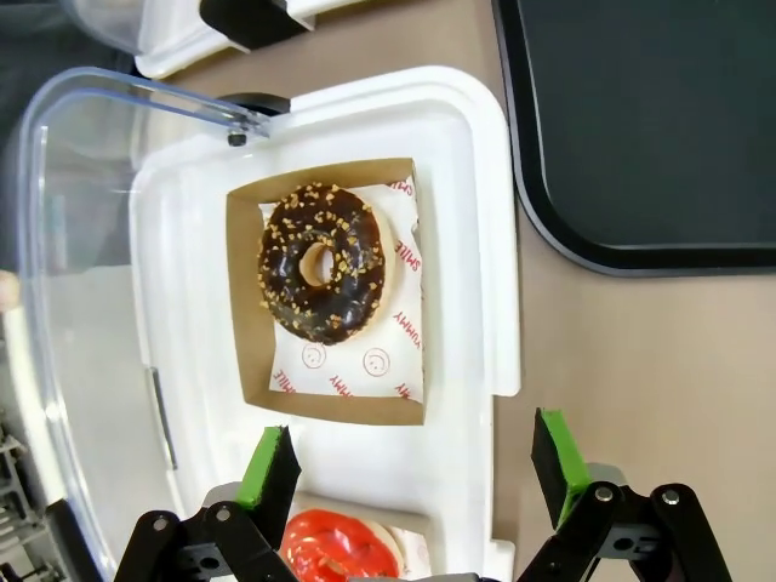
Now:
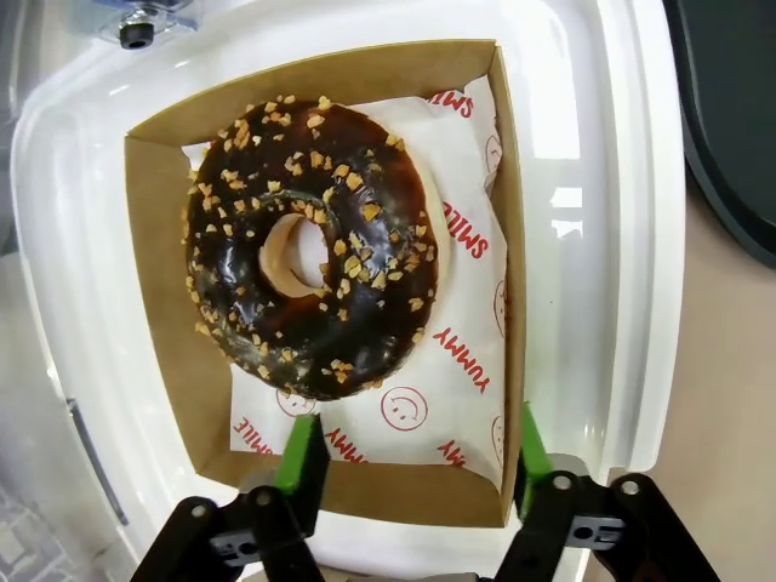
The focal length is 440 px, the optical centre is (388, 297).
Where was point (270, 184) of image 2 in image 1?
[307, 227]
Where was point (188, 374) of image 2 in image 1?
[250, 336]
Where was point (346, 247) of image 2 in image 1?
[340, 257]
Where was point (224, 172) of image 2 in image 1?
[284, 219]
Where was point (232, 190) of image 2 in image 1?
[288, 229]
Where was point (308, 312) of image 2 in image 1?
[322, 292]
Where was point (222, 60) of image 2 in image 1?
[283, 154]
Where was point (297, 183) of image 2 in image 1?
[320, 226]
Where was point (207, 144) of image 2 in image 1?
[274, 204]
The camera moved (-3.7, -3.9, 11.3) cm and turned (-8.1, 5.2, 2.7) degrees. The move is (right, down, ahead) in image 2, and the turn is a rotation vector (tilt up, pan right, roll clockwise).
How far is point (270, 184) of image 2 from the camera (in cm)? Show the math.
Same point in image 1: (307, 227)
Lens distortion: small
Corrected for the turn = (307, 227) rotated by (8.1, -5.2, -2.7) degrees = (256, 164)
Shift in y = 164 - 184 = -20 px
Pixels from centre = 164 - 297 = -133 px
Depth = (focal length · move down - pixels from centre · move ahead) / shift = (440 · (-3.9) - (-133) · 11.3) / (-20) = (-1716 - (-1502.9)) / (-20) = -213.1 / (-20) = 10.7 cm
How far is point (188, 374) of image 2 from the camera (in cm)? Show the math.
Same point in image 1: (250, 336)
Lens distortion: too large to triangulate
Depth by eye ≈ 16.2 cm
